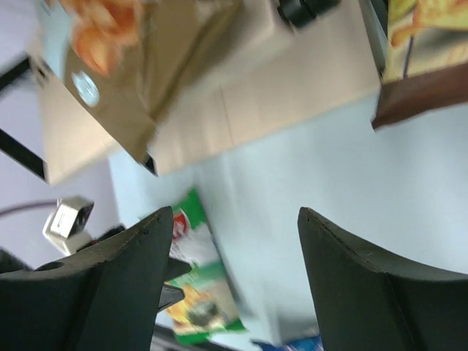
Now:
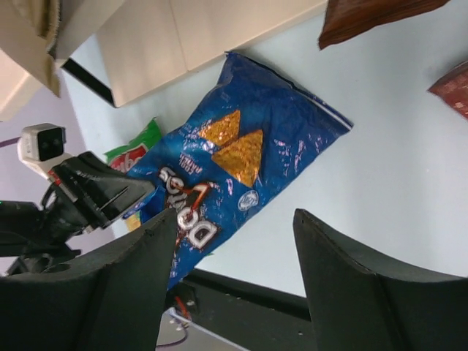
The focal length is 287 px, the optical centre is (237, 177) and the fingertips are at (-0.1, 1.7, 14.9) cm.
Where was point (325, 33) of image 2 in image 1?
[379, 117]
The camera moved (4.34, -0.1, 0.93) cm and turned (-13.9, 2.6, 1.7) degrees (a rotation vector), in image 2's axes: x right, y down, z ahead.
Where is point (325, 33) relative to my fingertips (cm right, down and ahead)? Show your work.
In image 1: (379, 117)
Lens distortion: small
Without the rotation = (379, 117) rotated by (13.9, -2.6, -1.7) degrees = (372, 37)
Parallax in x = 372 - 325 = 47 px
Pixels from centre = 372 - 237 = 135 px
Depth = (focal length * move right - pixels from centre * move ahead) / parallax = (287 * 4.34 - 135 * 0.93) / 47 = (1245.58 - 125.55) / 47 = 1120.03 / 47 = 23.8 cm
Right of the camera ≈ 7.4 cm
Down from the camera ≈ -12.1 cm
From the fingertips = (right, down, depth) - fingertips = (7.4, -12.1, 23.8) - (-0.1, 1.7, 14.9) = (7.5, -13.8, 8.9) cm
Is that point where the fingertips would close? no
